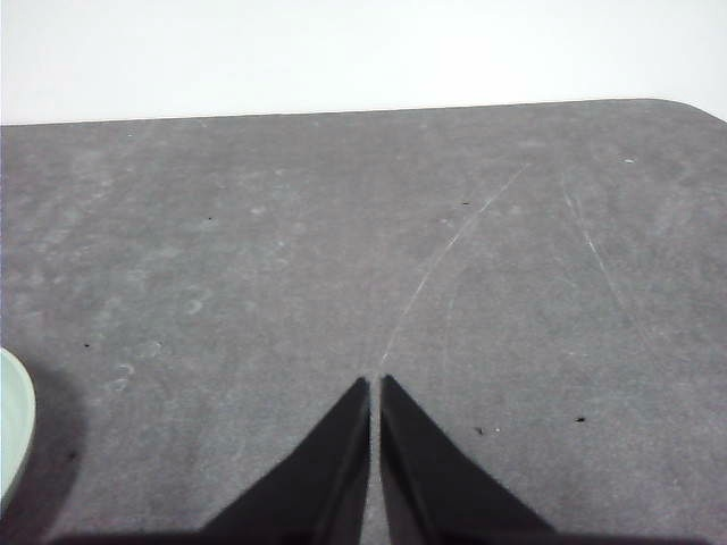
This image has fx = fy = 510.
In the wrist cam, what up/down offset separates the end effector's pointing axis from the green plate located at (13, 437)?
8.9 cm down

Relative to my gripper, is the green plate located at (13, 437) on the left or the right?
left

